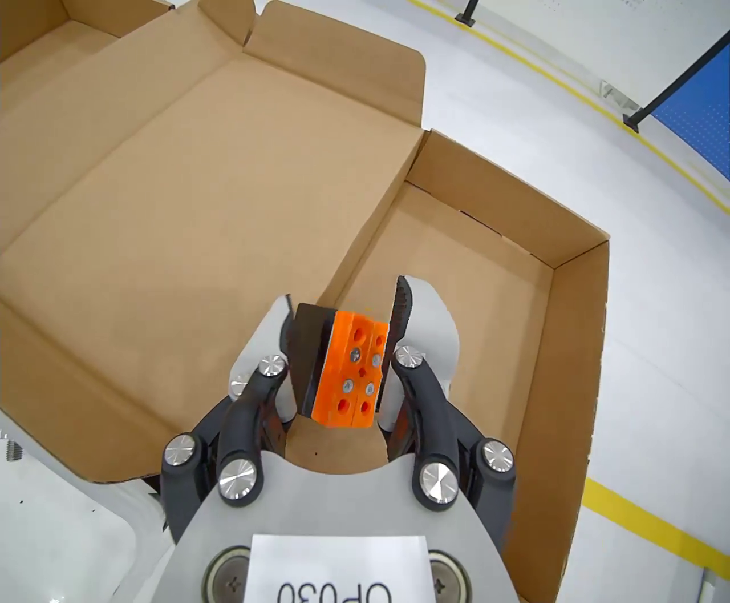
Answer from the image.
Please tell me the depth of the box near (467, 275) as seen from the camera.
Roughly 11.2 in
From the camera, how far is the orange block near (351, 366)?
Roughly 5.4 in
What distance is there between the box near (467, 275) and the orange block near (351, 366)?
Roughly 7.9 in
